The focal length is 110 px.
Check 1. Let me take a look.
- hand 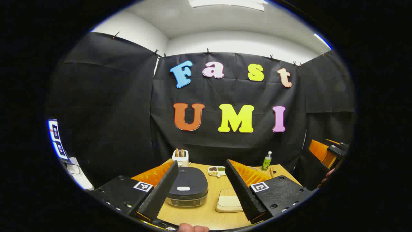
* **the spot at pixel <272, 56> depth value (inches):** 36
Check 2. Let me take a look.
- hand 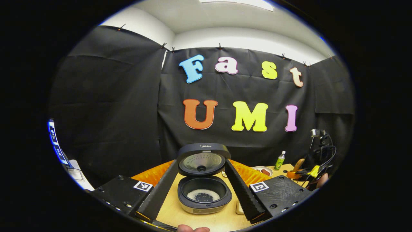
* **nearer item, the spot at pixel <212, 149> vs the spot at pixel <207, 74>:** spot at pixel <212, 149>
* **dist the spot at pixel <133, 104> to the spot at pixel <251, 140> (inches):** 41
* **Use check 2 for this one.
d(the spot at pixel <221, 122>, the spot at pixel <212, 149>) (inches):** 22
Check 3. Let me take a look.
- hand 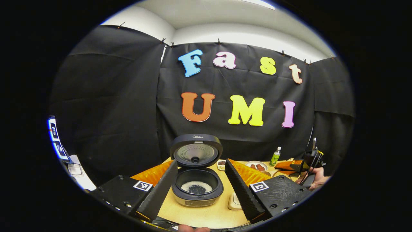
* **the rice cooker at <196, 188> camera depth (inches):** 16
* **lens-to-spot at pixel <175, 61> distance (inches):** 35
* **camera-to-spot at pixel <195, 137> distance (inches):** 14
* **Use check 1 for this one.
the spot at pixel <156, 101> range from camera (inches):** 39
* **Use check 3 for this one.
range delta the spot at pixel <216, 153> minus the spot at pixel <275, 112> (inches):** -15
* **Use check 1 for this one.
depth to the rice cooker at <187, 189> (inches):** 11
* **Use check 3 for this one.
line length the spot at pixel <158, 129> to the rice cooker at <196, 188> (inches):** 30
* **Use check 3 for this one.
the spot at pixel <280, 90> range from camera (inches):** 29
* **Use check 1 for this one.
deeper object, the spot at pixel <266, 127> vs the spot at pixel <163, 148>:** spot at pixel <163, 148>
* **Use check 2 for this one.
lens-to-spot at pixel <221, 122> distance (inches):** 34
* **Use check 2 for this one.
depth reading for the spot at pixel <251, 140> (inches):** 32
